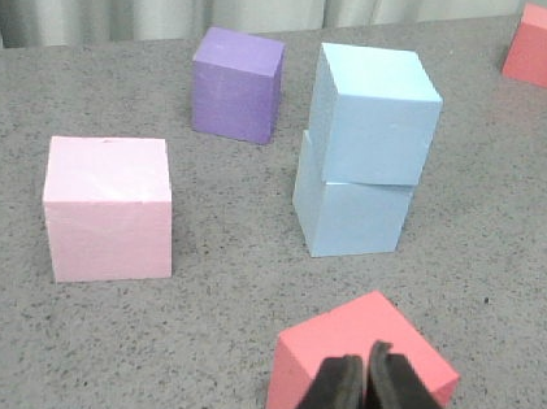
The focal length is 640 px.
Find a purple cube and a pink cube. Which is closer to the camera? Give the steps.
Purple cube: at (237, 66), depth ≈ 46.8 cm
Pink cube: at (107, 199), depth ≈ 33.4 cm
Depths: 33.4 < 46.8
Closer: pink cube
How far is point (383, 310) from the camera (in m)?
0.31
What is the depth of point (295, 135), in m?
0.53
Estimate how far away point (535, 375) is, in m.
0.38
